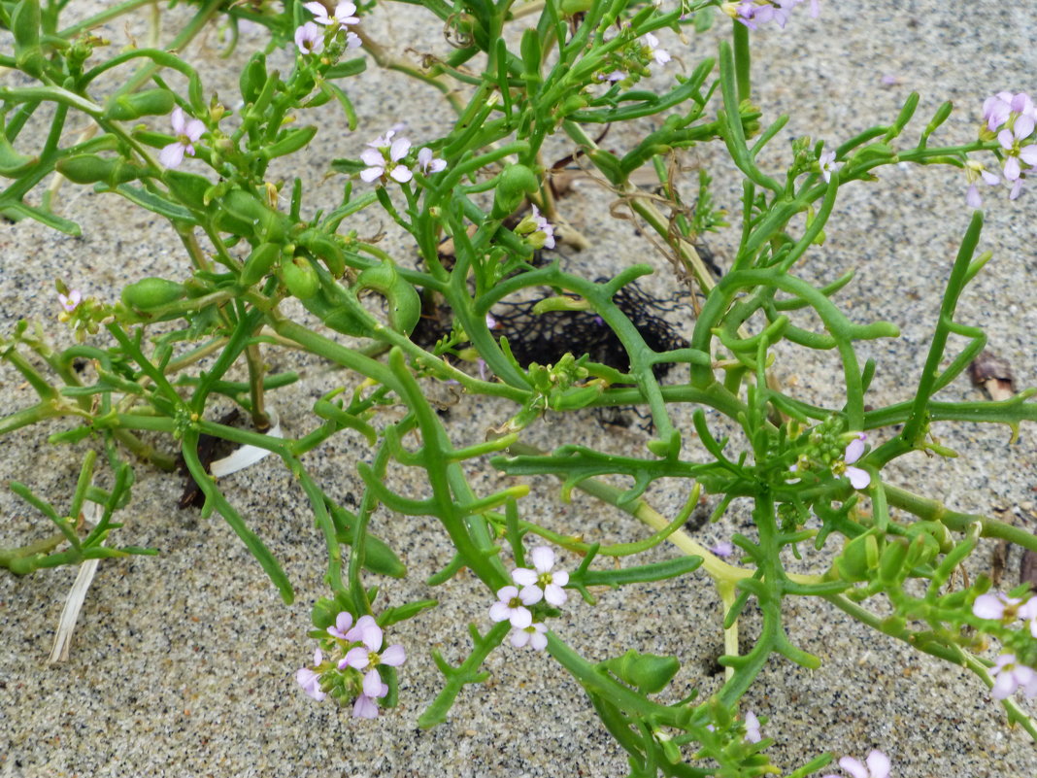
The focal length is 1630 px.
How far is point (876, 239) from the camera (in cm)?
55.2
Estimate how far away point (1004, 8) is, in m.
0.654
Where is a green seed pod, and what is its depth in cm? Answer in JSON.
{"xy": [96, 169], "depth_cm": 35.9}
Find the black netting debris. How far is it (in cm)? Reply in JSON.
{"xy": [568, 330], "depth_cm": 50.0}
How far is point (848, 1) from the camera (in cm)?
65.8
